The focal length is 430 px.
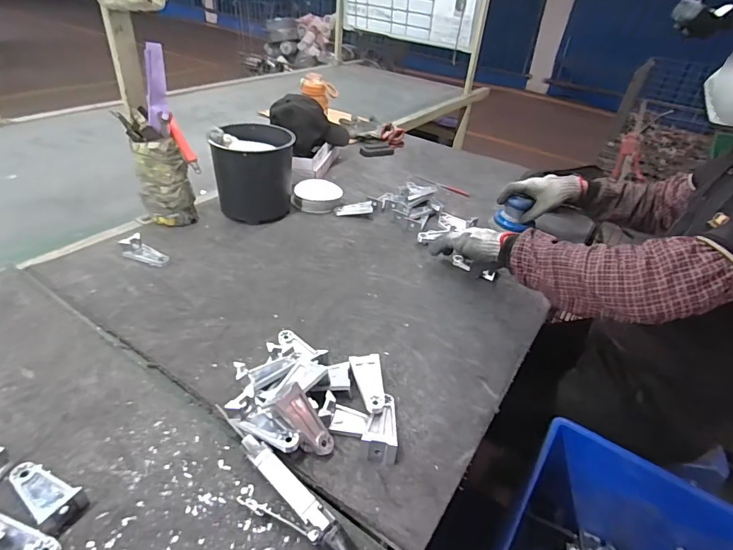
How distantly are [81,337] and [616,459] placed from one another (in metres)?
0.959

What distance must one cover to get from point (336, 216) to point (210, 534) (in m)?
0.711

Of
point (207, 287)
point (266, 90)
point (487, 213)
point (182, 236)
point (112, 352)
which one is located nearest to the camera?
point (112, 352)

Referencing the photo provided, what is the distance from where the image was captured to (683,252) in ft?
1.848

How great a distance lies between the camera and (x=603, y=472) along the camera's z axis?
86.0 cm

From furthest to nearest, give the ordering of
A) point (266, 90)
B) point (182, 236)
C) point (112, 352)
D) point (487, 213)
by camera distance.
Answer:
point (266, 90), point (487, 213), point (182, 236), point (112, 352)

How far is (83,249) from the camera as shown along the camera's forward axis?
0.842 meters

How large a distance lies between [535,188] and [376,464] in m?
0.724

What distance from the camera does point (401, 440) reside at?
56.5 centimetres

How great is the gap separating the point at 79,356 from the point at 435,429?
51.7 cm

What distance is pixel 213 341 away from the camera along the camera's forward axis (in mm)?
674

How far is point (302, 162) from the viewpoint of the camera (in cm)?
111.9

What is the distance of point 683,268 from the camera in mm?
557

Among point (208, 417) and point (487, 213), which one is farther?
point (487, 213)

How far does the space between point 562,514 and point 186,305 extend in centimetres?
86.2

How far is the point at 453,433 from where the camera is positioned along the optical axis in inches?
22.81

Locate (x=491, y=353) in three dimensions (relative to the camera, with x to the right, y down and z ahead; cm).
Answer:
(20.5, 12.9, 70.8)

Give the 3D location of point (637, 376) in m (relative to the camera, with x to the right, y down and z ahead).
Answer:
(0.488, 0.182, 0.778)

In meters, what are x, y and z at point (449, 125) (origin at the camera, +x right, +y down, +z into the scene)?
(0.492, -0.890, 2.577)

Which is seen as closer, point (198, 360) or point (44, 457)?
point (44, 457)

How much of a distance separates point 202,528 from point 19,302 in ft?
1.682

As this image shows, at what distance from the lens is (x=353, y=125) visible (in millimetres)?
1506

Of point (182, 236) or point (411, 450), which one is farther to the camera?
point (182, 236)
